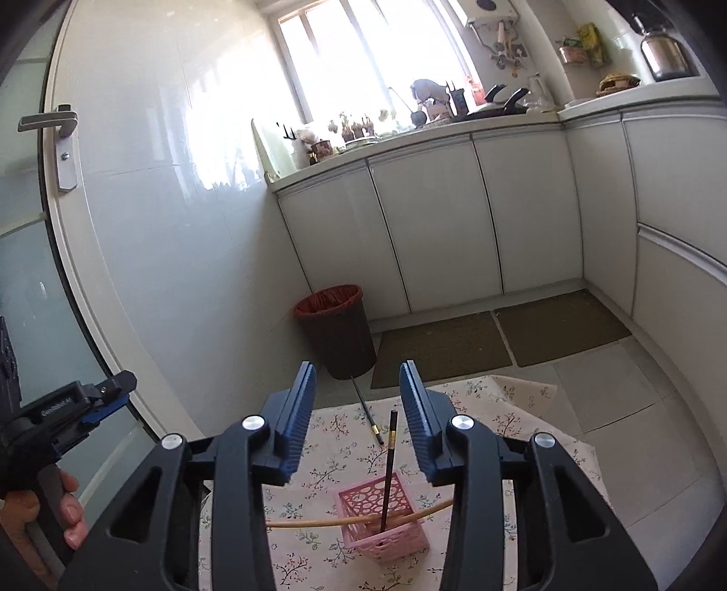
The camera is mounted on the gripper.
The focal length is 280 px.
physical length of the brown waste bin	366 mm
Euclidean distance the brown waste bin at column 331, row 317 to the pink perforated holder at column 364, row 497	693 mm
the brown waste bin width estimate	220 mm
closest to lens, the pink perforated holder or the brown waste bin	the pink perforated holder
